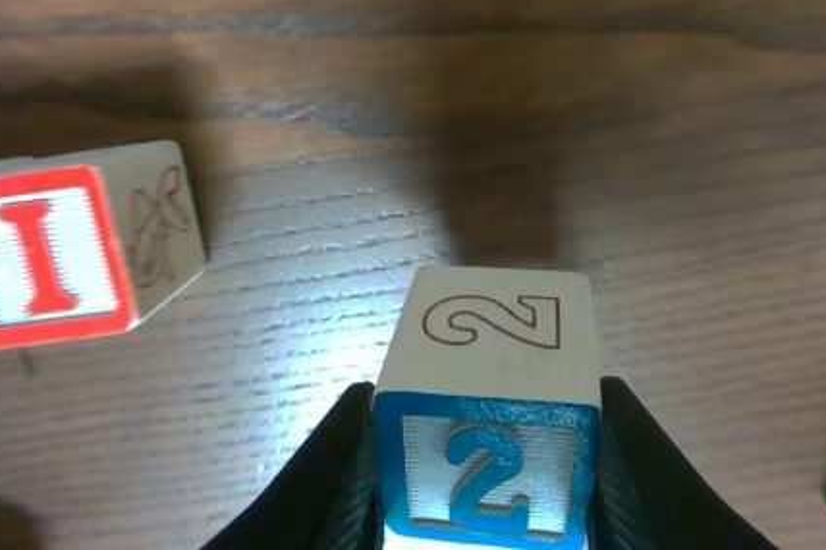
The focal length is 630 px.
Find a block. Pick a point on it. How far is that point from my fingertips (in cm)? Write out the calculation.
Where the fingertips would meet: at (473, 429), depth: about 9.5 cm
Block: at (487, 402), depth: about 7.9 cm
Forward = object depth - fingertip depth = 7.9 - 9.5 = -1.6 cm
Right of the fingertips: about 0.2 cm
Down from the fingertips: about -0.9 cm
Distance = sqrt(forward^2 + right^2 + down^2) = sqrt((-1.6)^2 + 0.2^2 + (-0.9)^2) = 1.8 cm
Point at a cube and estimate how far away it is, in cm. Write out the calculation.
Position in the image: (76, 234)
Opposite edges: (52, 159), (95, 337)
Apparent size = sqrt((95 - 52)^2 + (337 - 159)^2) = 183 px
Actual size: about 3.1 cm
Distance = focal length * actual size / apparent size = 630 * 3.1 / 183 = 10.7 cm
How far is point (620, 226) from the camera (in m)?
0.136
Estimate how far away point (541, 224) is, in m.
0.136
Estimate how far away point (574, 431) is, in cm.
8.0
